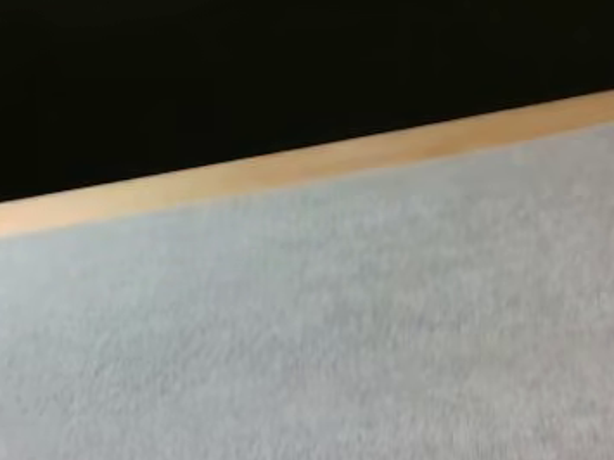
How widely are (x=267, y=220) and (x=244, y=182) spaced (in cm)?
3.8

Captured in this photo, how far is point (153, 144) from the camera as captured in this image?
138.1cm

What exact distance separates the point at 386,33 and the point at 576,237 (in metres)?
0.637

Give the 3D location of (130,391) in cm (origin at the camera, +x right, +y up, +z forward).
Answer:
(-10.7, -9.8, 63.3)

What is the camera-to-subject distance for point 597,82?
1201 millimetres

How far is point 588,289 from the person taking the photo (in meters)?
0.585

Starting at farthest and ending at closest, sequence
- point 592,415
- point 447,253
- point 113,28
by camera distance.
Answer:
point 113,28 → point 447,253 → point 592,415

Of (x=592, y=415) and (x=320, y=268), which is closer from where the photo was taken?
(x=592, y=415)

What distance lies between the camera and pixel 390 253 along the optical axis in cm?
67.2

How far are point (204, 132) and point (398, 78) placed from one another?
26.5cm

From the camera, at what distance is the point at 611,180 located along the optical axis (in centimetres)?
66.8

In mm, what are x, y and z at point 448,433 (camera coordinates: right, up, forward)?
(71, -102, 524)

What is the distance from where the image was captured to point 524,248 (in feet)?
2.094

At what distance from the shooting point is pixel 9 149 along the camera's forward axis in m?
1.450

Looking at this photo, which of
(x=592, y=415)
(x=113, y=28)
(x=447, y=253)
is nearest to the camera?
(x=592, y=415)

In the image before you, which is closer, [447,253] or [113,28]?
[447,253]

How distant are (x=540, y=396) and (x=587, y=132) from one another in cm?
25.9

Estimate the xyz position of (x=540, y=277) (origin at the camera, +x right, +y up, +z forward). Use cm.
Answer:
(13.5, -2.8, 60.9)

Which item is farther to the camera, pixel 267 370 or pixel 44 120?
pixel 44 120

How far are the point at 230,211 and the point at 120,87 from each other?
2.092ft

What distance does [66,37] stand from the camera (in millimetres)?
1331

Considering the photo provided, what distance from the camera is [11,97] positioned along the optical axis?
1.404m

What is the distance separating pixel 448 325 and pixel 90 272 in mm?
280
